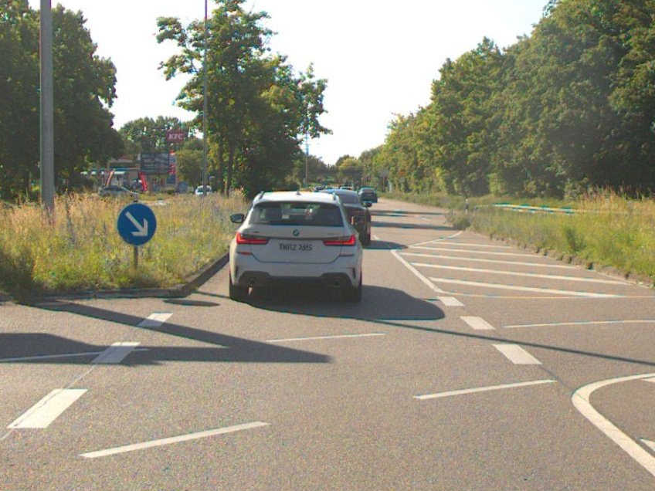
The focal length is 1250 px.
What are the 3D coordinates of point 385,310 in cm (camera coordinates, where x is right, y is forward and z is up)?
(73, 1584, -79)

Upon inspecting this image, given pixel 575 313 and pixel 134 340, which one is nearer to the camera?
pixel 134 340

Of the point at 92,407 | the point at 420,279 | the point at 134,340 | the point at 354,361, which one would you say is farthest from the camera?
the point at 420,279

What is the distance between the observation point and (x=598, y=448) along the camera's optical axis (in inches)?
293

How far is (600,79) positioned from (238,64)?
20821mm

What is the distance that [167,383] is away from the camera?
987 cm

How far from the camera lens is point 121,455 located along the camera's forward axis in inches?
281

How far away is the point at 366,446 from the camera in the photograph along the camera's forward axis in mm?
7534

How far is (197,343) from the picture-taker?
12.2m

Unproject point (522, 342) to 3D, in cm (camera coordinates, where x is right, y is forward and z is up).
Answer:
(196, 1258, -93)

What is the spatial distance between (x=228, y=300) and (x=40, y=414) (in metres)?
8.34

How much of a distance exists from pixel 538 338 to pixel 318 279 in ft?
12.3

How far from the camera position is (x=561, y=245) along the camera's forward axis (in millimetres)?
29765

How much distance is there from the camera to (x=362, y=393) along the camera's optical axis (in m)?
9.35

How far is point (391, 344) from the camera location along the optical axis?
12.4 meters

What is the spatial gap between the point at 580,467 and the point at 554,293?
12.0 m

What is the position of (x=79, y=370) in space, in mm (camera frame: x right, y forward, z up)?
(-2049, 10453, -986)

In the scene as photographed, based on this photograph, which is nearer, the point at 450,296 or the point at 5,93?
the point at 450,296

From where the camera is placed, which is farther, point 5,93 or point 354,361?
point 5,93

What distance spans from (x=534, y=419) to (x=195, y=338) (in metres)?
5.04

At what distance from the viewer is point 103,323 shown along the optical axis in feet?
45.6

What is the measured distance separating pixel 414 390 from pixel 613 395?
1.48 metres

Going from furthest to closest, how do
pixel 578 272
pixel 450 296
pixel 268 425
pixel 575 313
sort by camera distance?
pixel 578 272, pixel 450 296, pixel 575 313, pixel 268 425
